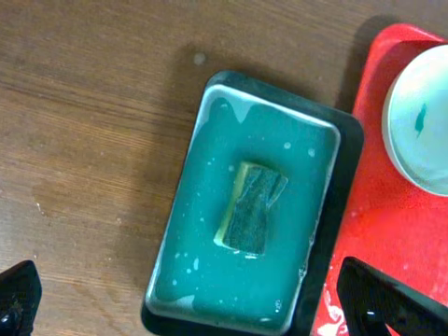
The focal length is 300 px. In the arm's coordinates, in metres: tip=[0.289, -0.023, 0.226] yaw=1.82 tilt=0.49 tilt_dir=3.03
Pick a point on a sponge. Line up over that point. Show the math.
Sponge: pixel (251, 207)
Spot straight below the gripper: (148, 198)
Offset right in the picture: about 0.109 m
Offset up in the picture: about -0.009 m
Picture right, in the arm's axes = (cos(yaw), sin(yaw)) = (cos(1.82), sin(1.82)) = (-0.247, 0.969)
Picture up, in the arm's axes = (-sin(yaw), cos(yaw)) = (-0.969, -0.247)
Move = offset right * picture right + offset up * picture up = 0.109 * (-0.247, 0.969) + (-0.009) * (-0.969, -0.247) = (-0.018, 0.108) m
Target = tip + move = (0.289, -0.023) + (-0.018, 0.108) = (0.271, 0.085) m
Distance to move = sqrt((-0.018)^2 + 0.108^2) = 0.109 m
Lined up before the move (within 0.02 m)? 0.109 >= 0.02, so no
